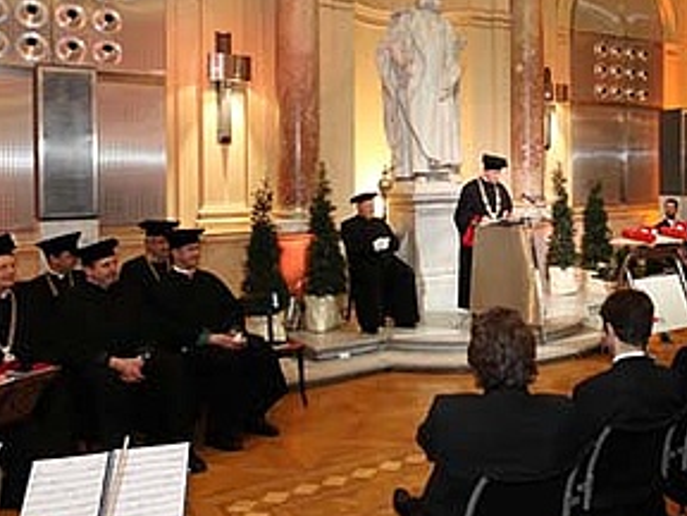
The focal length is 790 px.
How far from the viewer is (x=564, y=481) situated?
2.55m

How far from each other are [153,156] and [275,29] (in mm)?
1832

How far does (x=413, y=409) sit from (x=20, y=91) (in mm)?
4872

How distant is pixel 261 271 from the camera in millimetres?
7435

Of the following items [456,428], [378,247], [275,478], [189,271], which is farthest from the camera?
[378,247]

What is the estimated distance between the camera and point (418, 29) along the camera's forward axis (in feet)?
25.8

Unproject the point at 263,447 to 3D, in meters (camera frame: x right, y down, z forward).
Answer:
(-0.45, 1.14, 5.18)

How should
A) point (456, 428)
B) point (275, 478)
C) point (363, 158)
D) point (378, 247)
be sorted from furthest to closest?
point (363, 158) > point (378, 247) > point (275, 478) > point (456, 428)

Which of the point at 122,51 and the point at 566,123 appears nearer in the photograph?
the point at 122,51

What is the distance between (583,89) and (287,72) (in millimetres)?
4861

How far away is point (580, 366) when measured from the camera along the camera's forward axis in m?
6.82

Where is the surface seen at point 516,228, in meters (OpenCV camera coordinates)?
(1.57, -0.27, 7.01)

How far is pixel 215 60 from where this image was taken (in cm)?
831

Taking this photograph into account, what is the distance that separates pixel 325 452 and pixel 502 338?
8.66 ft

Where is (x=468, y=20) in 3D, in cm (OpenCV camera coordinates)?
(159, -305, 980)

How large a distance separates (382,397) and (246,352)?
1.23 m

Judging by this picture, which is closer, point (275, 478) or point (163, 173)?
point (275, 478)

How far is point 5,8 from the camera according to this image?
25.5 feet

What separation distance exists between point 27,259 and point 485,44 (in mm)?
5682

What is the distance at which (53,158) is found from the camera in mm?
8129

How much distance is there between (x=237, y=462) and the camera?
4952 mm

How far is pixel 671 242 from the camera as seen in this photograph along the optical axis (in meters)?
9.04

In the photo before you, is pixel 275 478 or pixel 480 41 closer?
pixel 275 478
